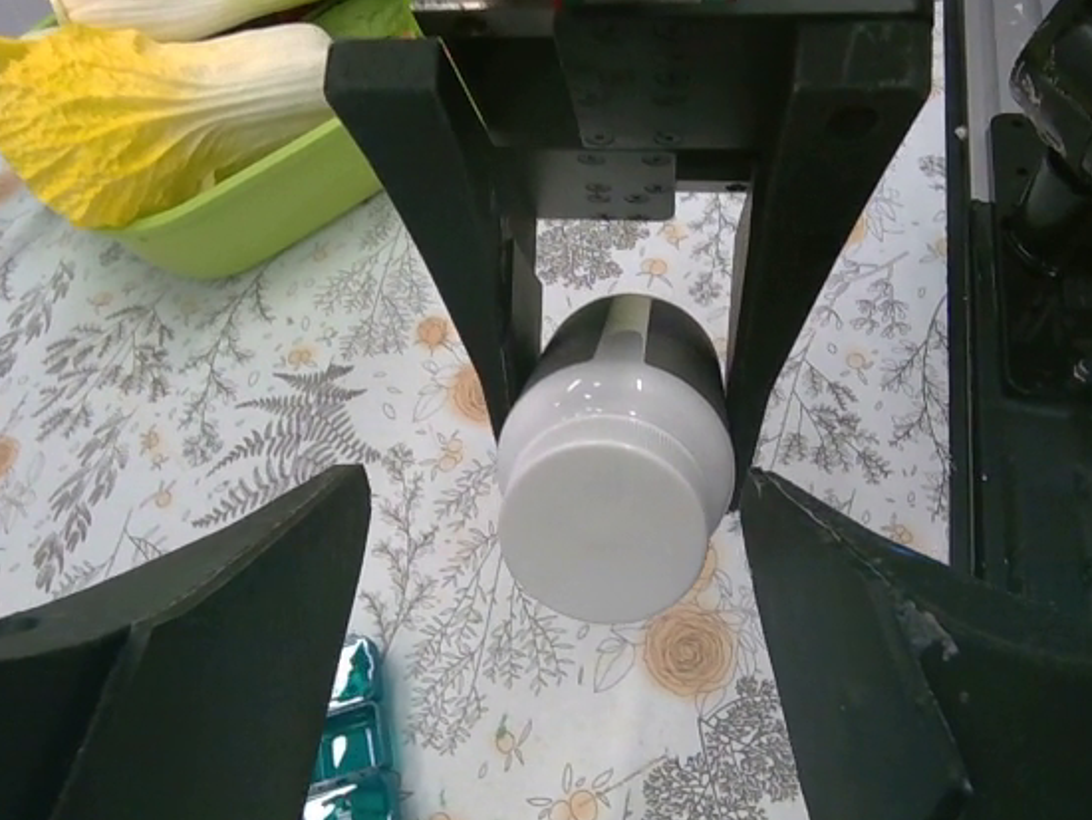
How broad is the bottle at <614, 445> (millimetres)? -> It measures about 48 mm.
distance camera the bottle at <614, 445>
Give it in millimetres. -> 137 mm, roughly.
